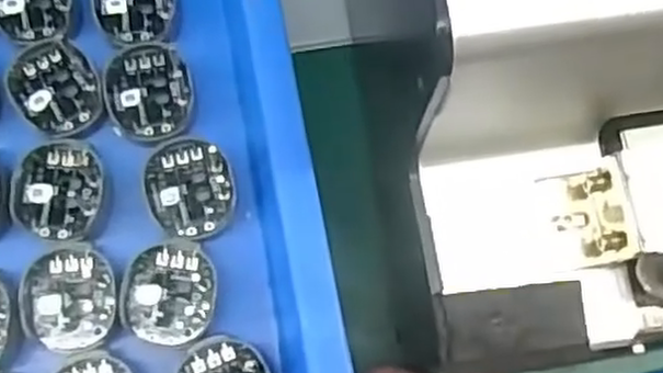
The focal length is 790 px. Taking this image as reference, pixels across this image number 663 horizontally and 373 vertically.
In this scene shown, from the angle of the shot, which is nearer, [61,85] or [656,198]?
[656,198]

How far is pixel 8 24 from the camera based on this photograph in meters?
0.227

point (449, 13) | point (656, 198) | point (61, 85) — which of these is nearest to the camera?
point (449, 13)

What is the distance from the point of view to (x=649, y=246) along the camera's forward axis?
0.185 m

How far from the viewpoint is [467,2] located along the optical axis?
15.3cm

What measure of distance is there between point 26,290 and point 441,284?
0.109 metres

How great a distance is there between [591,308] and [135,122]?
0.132 m

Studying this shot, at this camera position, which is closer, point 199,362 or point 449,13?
point 449,13

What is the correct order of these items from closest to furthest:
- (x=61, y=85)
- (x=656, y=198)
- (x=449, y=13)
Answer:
(x=449, y=13) < (x=656, y=198) < (x=61, y=85)

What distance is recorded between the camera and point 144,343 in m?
0.208

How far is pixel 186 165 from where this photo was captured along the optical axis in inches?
8.68

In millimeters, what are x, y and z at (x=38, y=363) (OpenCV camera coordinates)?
(-76, 46, 203)

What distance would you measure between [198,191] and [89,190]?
0.100 ft

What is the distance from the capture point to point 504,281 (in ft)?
0.680

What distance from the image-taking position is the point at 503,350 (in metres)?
0.201

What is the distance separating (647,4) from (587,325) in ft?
0.275

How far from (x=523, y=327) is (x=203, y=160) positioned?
9.7 cm

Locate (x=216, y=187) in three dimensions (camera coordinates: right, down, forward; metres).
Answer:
(-0.032, 0.000, 0.219)

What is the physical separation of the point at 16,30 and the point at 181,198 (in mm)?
71

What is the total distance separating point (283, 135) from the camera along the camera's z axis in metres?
0.209

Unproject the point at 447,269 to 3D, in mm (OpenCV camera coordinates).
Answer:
(30, 21, 206)

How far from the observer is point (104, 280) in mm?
213
